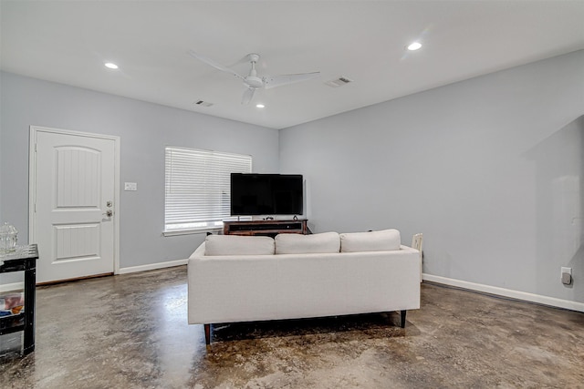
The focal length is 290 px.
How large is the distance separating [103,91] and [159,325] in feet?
10.9

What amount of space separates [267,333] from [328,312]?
53 cm

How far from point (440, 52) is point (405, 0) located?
1005 mm

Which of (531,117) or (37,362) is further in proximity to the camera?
(531,117)

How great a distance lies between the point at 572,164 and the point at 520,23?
151 cm

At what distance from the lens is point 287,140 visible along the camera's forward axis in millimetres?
6066

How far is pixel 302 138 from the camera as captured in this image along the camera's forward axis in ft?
18.9

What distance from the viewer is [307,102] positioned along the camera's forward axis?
4.46 m

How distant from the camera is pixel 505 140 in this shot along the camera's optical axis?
3.28m

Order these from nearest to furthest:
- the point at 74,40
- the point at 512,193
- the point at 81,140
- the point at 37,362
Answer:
the point at 37,362, the point at 74,40, the point at 512,193, the point at 81,140

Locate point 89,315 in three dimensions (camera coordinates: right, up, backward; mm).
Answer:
(-1936, -1163, -2752)

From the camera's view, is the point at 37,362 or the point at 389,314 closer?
the point at 37,362

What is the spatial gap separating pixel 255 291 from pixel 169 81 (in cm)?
290

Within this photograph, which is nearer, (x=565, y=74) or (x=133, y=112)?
(x=565, y=74)

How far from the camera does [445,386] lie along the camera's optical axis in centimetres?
171

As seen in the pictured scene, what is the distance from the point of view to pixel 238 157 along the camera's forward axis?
5.62 metres

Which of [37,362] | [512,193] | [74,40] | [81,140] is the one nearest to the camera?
[37,362]

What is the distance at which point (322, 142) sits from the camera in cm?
538

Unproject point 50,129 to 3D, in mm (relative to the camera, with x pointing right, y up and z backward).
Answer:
(-3057, 821, -3639)

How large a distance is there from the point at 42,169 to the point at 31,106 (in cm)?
78

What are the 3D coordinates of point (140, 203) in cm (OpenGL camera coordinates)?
(-232, -14, -438)

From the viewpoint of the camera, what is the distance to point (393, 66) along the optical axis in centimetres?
324

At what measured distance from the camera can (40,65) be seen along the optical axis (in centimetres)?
320
